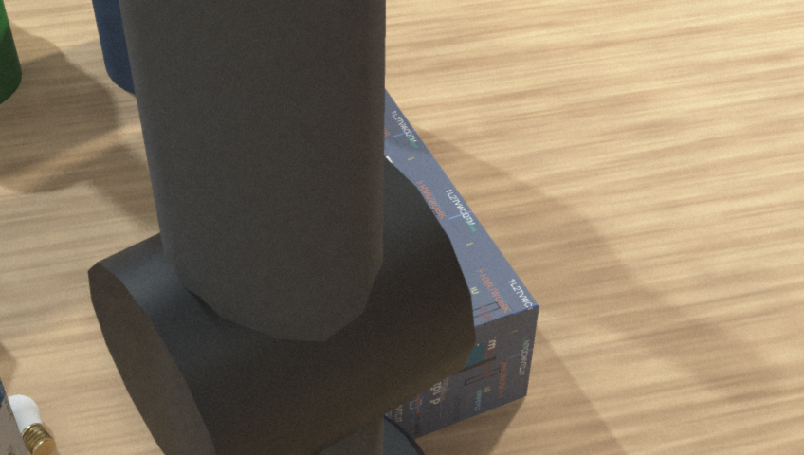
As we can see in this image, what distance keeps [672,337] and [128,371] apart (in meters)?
0.301

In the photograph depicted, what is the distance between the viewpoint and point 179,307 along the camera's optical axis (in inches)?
14.68

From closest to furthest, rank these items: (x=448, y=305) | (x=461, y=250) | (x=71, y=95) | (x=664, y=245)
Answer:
(x=448, y=305)
(x=461, y=250)
(x=664, y=245)
(x=71, y=95)

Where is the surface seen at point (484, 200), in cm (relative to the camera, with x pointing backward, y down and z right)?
(-69.0, -1.5, 4.6)

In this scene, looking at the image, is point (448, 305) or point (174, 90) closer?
point (174, 90)

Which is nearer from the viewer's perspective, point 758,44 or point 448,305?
point 448,305

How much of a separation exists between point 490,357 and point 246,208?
24.4cm

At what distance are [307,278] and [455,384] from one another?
0.213 meters

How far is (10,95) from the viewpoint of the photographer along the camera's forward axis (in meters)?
0.747

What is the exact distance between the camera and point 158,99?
32.2cm

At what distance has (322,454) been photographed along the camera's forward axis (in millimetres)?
431

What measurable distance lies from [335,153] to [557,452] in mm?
286

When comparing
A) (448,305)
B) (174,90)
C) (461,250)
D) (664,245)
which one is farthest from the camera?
(664,245)

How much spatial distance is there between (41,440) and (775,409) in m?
0.344

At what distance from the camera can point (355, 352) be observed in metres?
0.392

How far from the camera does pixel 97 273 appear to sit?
0.404m

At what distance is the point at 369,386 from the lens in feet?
1.316

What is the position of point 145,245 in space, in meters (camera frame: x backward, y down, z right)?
(-0.399, 0.006, -0.083)

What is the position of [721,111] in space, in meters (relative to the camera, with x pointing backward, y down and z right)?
(-0.746, -0.070, 0.193)

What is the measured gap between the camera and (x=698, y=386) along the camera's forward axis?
602mm

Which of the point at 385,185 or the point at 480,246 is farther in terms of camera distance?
the point at 480,246

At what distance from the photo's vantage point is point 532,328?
1.828 feet

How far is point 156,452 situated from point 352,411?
0.201 m
